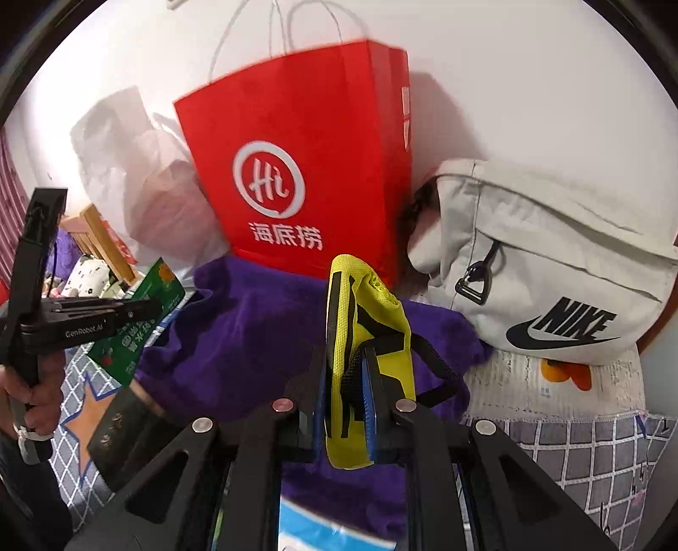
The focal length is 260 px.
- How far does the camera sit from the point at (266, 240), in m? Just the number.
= 0.296
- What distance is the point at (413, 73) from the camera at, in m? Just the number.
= 0.205
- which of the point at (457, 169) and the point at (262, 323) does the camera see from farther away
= point at (262, 323)
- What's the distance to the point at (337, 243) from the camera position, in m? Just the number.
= 0.258
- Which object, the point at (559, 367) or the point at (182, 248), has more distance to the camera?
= point at (182, 248)
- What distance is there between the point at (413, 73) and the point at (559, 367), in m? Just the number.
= 0.367
